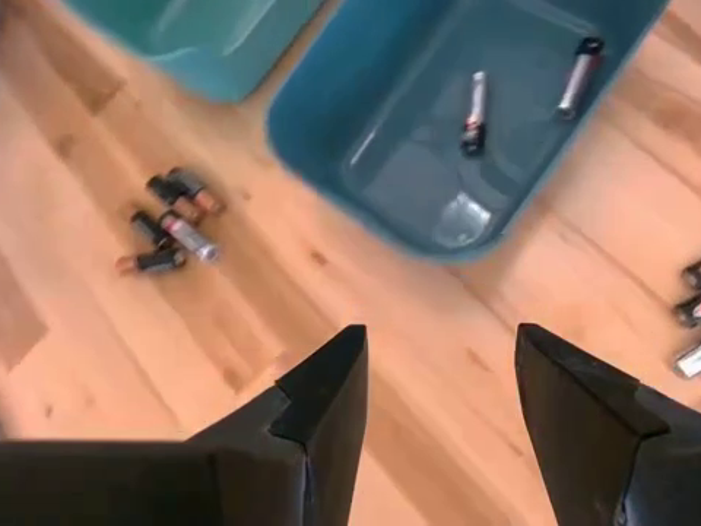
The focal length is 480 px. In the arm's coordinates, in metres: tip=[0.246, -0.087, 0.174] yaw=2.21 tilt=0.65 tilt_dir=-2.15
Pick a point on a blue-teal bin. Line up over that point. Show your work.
Blue-teal bin: at (368, 110)
Where the gripper would land: (487, 372)
Error right in the picture ≈ -0.071 m
Error up in the picture ≈ 0.172 m
Picture right, in the arm's axes = (cos(yaw), sin(yaw)) = (cos(2.21), sin(2.21)) = (-0.597, 0.803)
Picture up, in the arm's axes = (-sin(yaw), cos(yaw)) = (-0.803, -0.597)
Move = error right × picture right + error up × picture up = -0.071 × (-0.597, 0.803) + 0.172 × (-0.803, -0.597) = (-0.096, -0.160) m
Target = tip + move = (0.246, -0.087) + (-0.096, -0.160) = (0.150, -0.247) m
Length of the move = √((-0.096)² + (-0.160)²) = 0.187 m
Already lined up (within 0.02 m)? 0.187 ≥ 0.02, so no
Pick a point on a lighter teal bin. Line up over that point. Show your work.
Lighter teal bin: at (168, 38)
Where the gripper would land: (487, 372)
Error right in the picture ≈ -0.245 m
Error up in the picture ≈ 0.267 m
Picture right, in the arm's axes = (cos(yaw), sin(yaw)) = (cos(2.21), sin(2.21)) = (-0.597, 0.803)
Picture up, in the arm's axes = (-sin(yaw), cos(yaw)) = (-0.803, -0.597)
Move = error right × picture right + error up × picture up = -0.245 × (-0.597, 0.803) + 0.267 × (-0.803, -0.597) = (-0.068, -0.356) m
Target = tip + move = (0.246, -0.087) + (-0.068, -0.356) = (0.178, -0.443) m
Length of the move = √((-0.068)² + (-0.356)²) = 0.362 m
Already lined up (within 0.02 m)? 0.362 ≥ 0.02, so no
